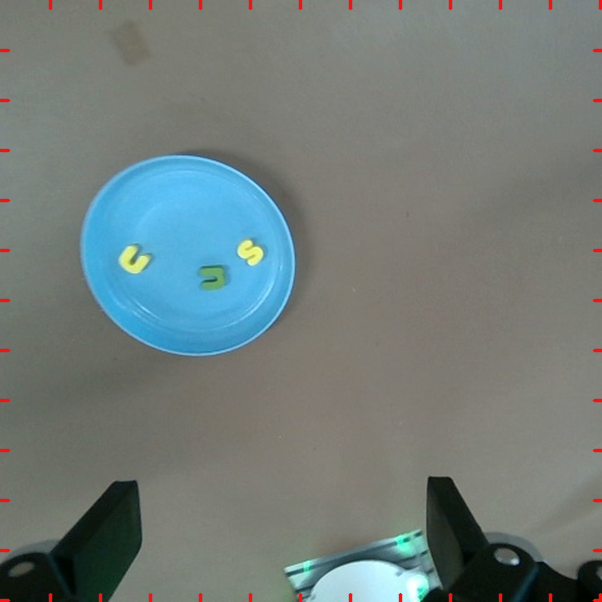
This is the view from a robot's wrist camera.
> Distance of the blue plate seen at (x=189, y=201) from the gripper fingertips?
13.8 inches from the fingertips.
